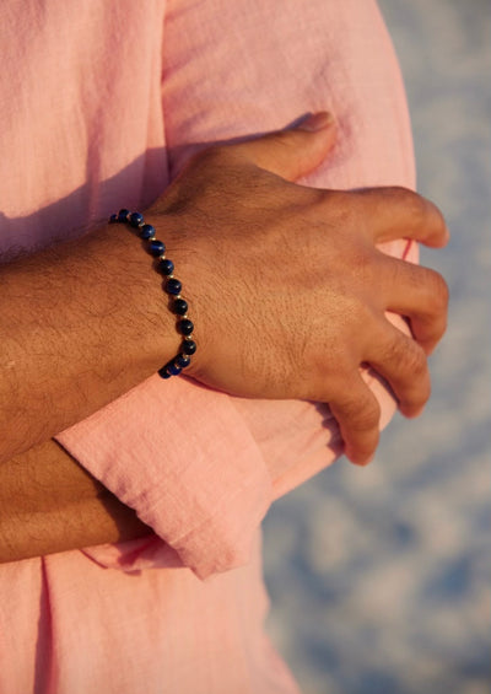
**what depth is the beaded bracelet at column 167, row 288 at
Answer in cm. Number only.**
43.4

